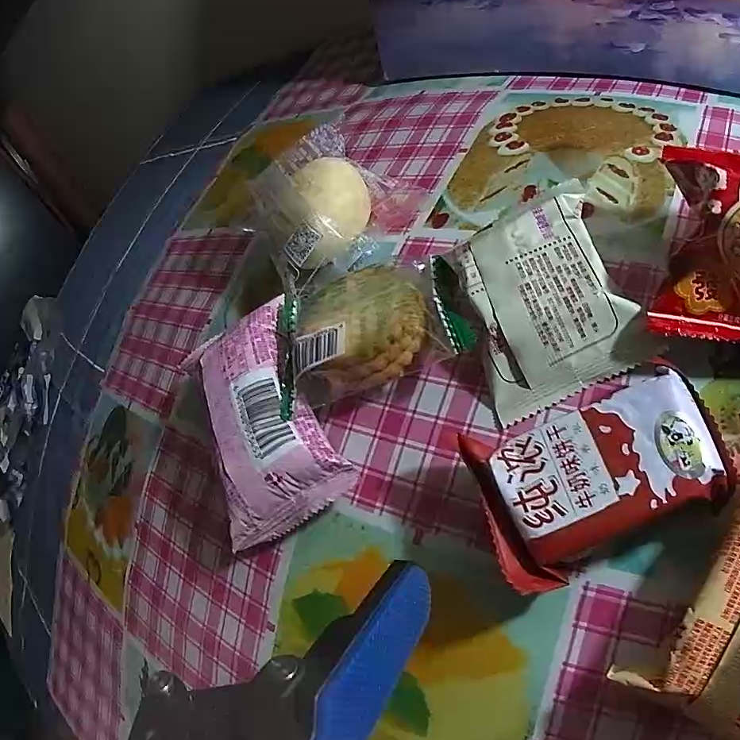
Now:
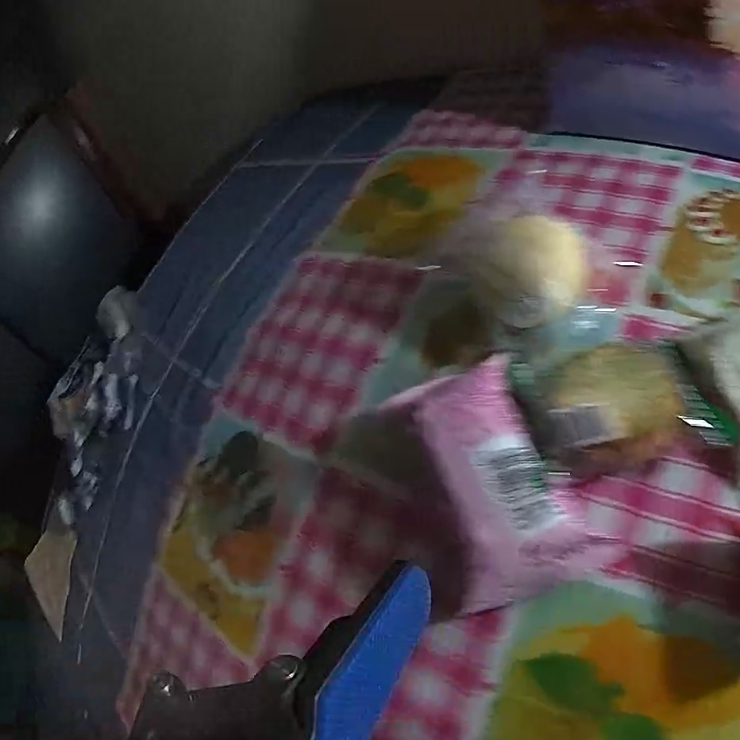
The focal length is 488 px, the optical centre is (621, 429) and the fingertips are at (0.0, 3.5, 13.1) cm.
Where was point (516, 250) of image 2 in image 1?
[293, 193]
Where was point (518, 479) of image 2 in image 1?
[261, 409]
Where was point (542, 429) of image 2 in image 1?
[294, 360]
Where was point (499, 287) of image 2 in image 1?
[284, 231]
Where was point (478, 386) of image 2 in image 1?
[251, 326]
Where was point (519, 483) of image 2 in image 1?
[261, 413]
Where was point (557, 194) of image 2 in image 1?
[373, 138]
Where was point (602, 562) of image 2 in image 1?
[343, 491]
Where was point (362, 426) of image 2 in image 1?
[191, 385]
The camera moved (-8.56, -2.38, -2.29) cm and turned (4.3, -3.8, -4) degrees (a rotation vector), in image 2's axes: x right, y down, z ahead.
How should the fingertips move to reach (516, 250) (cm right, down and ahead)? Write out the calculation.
Match in image 1: (293, 193)
Lens distortion: too large to triangulate
Depth ≈ 21.2 cm
Right of the camera ≈ -4.9 cm
Down from the camera ≈ -8.3 cm
Offset = (right, down, depth) − fingertips = (-4.9, -8.3, 21.2) − (0.0, 3.5, 13.1) = (-4.9, -11.8, 8.1) cm
Between the fingers? no
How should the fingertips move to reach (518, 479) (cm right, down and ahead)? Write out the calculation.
Match in image 1: (261, 409)
Lens distortion: too large to triangulate
Depth ≈ 17.8 cm
Right of the camera = (x − centre x) × depth / focal length = (518 − 621) × 17.8 / 488 = -3.8 cm
Down from the camera = (y − centre y) × depth / focal length = (479 − 429) × 17.8 / 488 = 1.8 cm
Offset = (right, down, depth) − fingertips = (-3.8, 1.8, 17.8) − (0.0, 3.5, 13.1) = (-3.8, -1.7, 4.7) cm
Between the fingers? no
